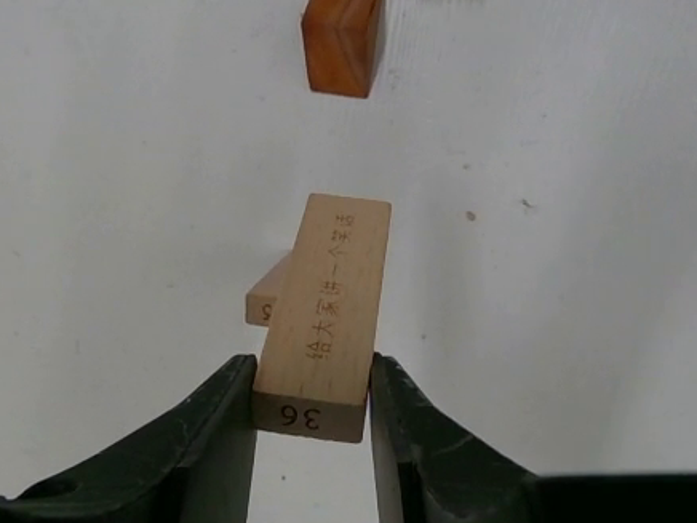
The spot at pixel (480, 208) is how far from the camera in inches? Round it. It's about 12 inches away.
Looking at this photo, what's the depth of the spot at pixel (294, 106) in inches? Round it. 12 inches, roughly.
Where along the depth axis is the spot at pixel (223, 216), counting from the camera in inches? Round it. It's roughly 13 inches from the lens.
